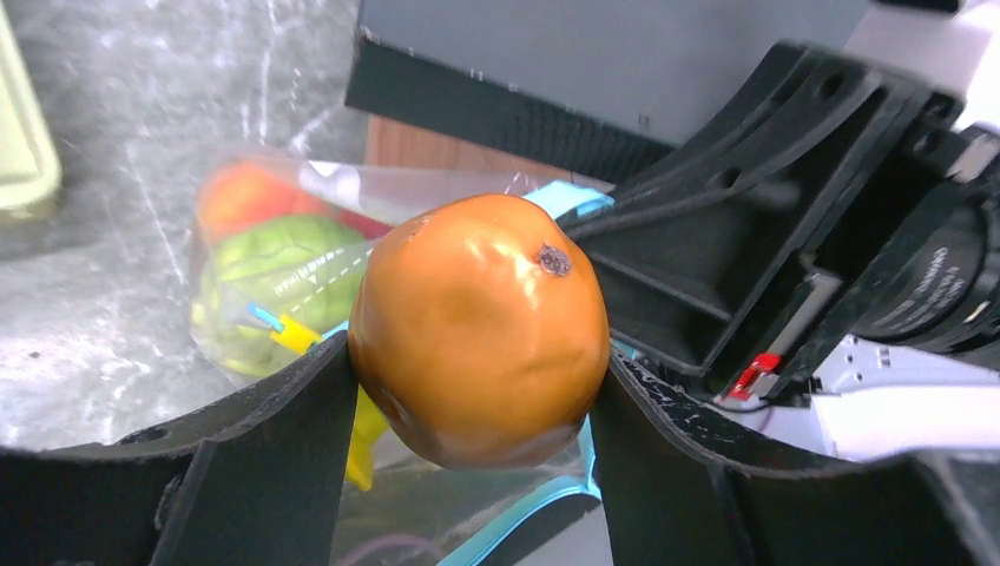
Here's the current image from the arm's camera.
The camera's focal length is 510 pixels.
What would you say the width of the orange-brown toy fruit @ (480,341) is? 60 mm
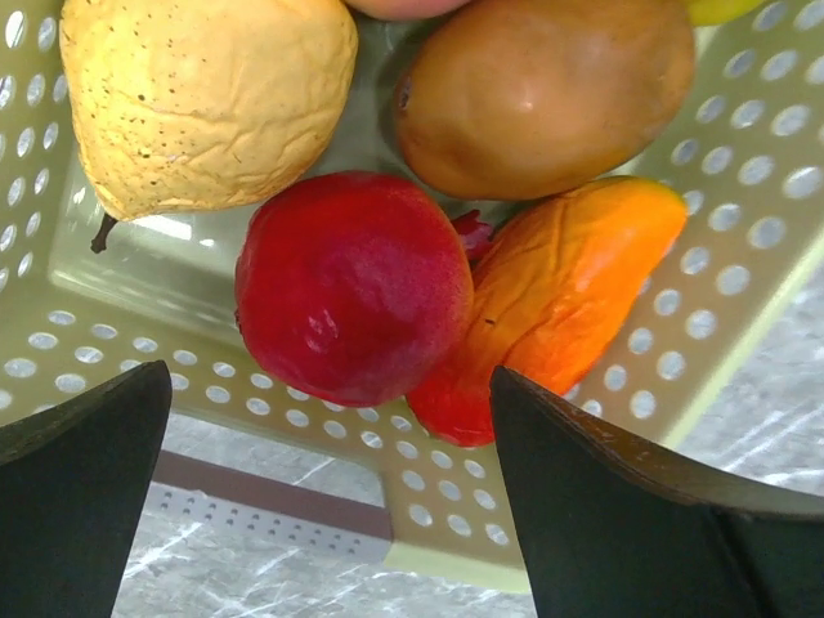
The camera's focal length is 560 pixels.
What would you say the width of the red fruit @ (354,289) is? 69 mm
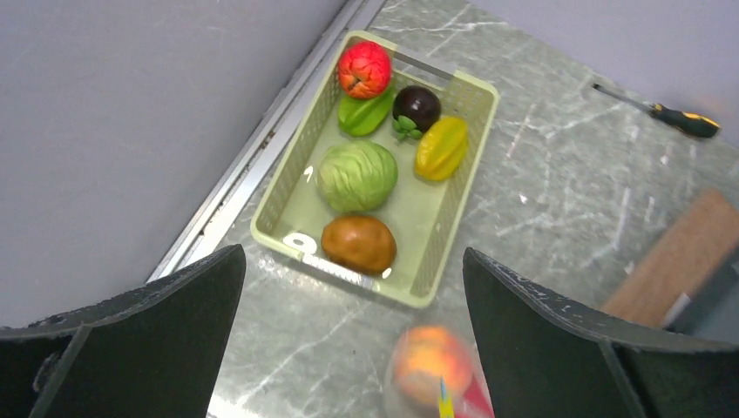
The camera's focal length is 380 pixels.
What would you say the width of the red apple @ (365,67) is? 68 mm
